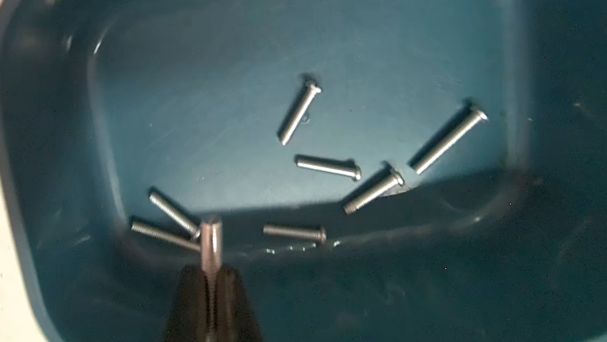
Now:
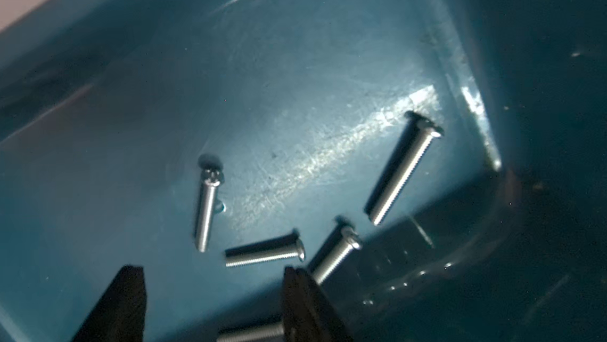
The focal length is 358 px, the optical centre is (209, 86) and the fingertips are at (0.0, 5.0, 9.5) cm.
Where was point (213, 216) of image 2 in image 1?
[301, 120]
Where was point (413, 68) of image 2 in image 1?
[477, 68]
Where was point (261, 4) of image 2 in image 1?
out of view
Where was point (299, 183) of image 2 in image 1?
[367, 123]
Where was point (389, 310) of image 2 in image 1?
[404, 246]
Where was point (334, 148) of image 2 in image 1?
[403, 105]
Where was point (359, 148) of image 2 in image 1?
[420, 112]
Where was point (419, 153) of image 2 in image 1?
[463, 132]
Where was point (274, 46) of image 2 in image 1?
[391, 15]
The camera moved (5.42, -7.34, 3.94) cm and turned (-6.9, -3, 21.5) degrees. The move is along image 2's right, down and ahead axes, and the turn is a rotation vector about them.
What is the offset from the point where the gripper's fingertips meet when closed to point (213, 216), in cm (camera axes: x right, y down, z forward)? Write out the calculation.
Match in image 1: (301, 120)
Lens distortion: small
With the camera's turn undone = (301, 120) rotated by (6.9, 3, -21.5) degrees = (319, 38)
Parallax in y = 38 − 216 = -178 px
Pixels from centre = 38 − 86 = -48 px
Depth = (focal length × move down − pixels from centre × move ahead) / parallax = (358 × (-7.34) − (-48) × 3.94) / (-178) = (-2627.72 − (-189.12)) / (-178) = -2438.6 / (-178) = 13.7 cm
Right of the camera ≈ 0.2 cm
Down from the camera ≈ 4.7 cm
Offset = (right, down, depth) − fingertips = (0.2, 4.7, 13.7) − (0.0, 5.0, 9.5) = (0.2, -0.3, 4.2) cm
Would closing now pinch that exact spot? no
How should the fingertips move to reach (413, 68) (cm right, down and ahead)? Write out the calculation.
Match in image 1: (477, 68)
Lens distortion: small
With the camera's turn undone = (477, 68) rotated by (6.9, 3, -21.5) degrees = (480, -85)
Parallax in y = -85 − 68 = -153 px
Pixels from centre = -85 − 86 = -171 px
Depth = (focal length × move down − pixels from centre × move ahead) / parallax = (358 × (-7.34) − (-171) × 3.94) / (-153) = (-2627.72 − (-673.74)) / (-153) = -1953.98 / (-153) = 12.8 cm
Right of the camera = (x − centre x) × depth / focal length = (413 − 209) × 12.8 / 358 = 7.3 cm
Down from the camera = (y − centre y) × depth / focal length = (68 − 86) × 12.8 / 358 = -0.6 cm
Offset = (right, down, depth) − fingertips = (7.3, -0.6, 12.8) − (0.0, 5.0, 9.5) = (7.3, -5.6, 3.3) cm
Would closing now pinch that exact spot? no
